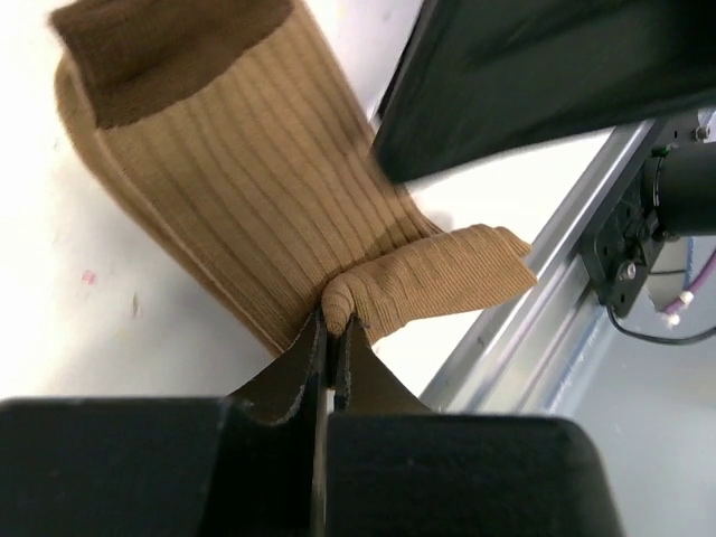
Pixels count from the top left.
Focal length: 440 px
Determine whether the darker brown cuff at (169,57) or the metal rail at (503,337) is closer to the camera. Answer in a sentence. In the depth comparison of the darker brown cuff at (169,57) and the metal rail at (503,337), the closer one is the darker brown cuff.
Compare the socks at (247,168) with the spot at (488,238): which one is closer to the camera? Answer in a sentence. Measured from the camera, the closer of the socks at (247,168) and the spot at (488,238) is the socks at (247,168).
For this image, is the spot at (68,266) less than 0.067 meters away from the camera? No.
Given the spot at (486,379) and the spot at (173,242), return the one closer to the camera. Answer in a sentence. Of the two, the spot at (486,379) and the spot at (173,242), the one nearest the camera is the spot at (173,242).
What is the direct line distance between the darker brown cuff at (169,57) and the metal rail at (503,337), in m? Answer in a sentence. The darker brown cuff at (169,57) and the metal rail at (503,337) are 0.192 meters apart.
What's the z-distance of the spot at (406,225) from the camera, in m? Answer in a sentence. From the viewpoint of this photo, the spot at (406,225) is 0.166 meters away.
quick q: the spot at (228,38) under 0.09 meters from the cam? No.
